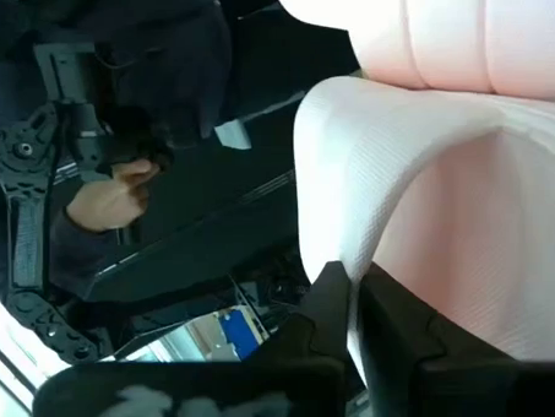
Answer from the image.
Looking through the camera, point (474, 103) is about 10.0 cm away.
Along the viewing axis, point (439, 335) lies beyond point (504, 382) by 2.8 cm.
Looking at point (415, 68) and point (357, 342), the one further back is point (415, 68).
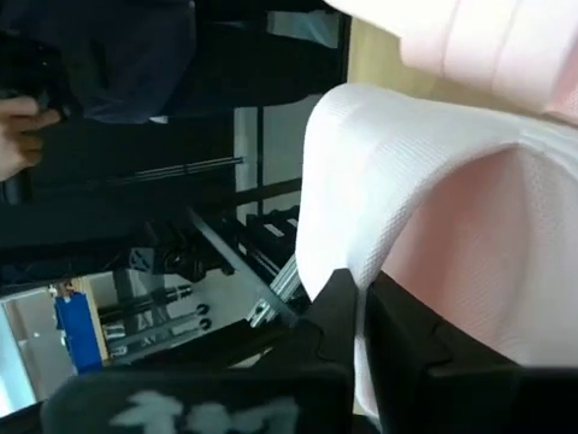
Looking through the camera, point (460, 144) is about 9.2 cm away.
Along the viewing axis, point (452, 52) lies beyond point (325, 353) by 10.5 cm.
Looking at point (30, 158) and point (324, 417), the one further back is point (30, 158).
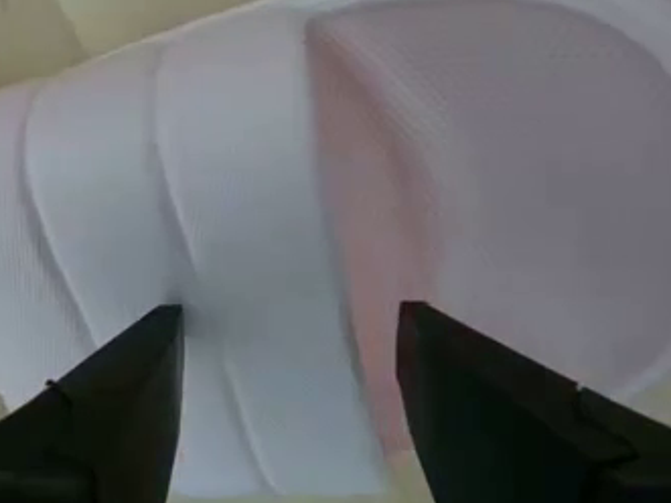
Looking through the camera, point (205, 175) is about 9.6 cm away.
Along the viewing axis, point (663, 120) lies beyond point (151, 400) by 2.8 cm.
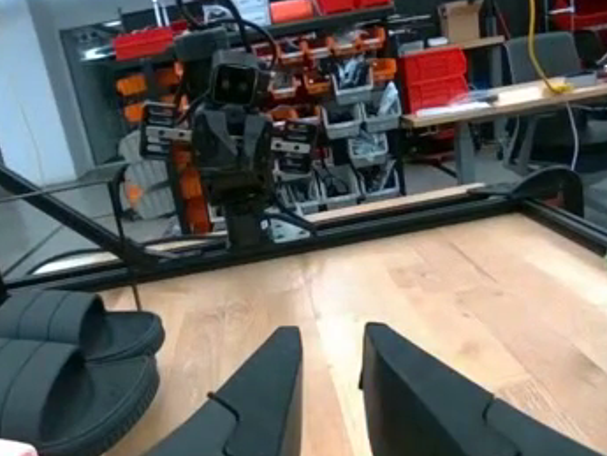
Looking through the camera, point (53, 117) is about 470.6 cm away.
